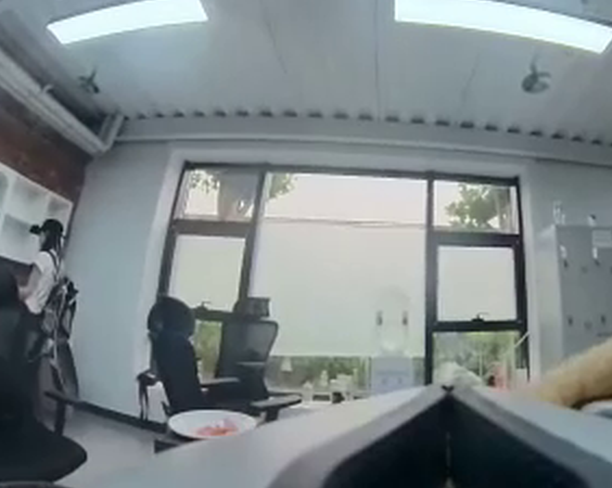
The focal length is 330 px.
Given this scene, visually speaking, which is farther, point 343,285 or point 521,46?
point 343,285

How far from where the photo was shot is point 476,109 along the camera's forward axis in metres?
2.40

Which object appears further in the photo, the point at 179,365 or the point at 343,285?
the point at 343,285

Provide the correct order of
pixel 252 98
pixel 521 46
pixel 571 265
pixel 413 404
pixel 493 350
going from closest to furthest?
pixel 413 404, pixel 521 46, pixel 571 265, pixel 493 350, pixel 252 98

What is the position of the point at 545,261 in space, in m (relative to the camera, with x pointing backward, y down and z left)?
(-2.092, 0.165, -1.841)

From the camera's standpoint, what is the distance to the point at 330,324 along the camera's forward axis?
3012 millimetres

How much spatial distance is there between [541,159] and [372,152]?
1684 millimetres

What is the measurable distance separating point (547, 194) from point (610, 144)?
3.300ft

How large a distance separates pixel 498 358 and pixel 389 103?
2.48 m

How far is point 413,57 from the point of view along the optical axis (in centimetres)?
203.6

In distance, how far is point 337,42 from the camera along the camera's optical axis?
2069 mm

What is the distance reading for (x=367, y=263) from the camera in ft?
9.93

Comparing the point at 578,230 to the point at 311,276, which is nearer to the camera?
the point at 578,230

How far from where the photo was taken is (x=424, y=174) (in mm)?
3067

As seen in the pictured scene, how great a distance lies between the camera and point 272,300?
10.483 feet

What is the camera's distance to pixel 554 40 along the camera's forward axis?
113.7 centimetres

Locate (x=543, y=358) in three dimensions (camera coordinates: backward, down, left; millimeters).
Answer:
(-2004, 959, -1750)

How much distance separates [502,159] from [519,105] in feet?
1.99

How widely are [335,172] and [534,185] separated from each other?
6.528 feet

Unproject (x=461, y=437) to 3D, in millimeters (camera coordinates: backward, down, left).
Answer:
(-89, 64, -44)

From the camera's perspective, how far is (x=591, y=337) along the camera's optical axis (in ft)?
5.49

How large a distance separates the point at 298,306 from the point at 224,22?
2.34 m

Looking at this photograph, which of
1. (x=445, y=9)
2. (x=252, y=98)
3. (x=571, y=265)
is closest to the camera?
(x=445, y=9)
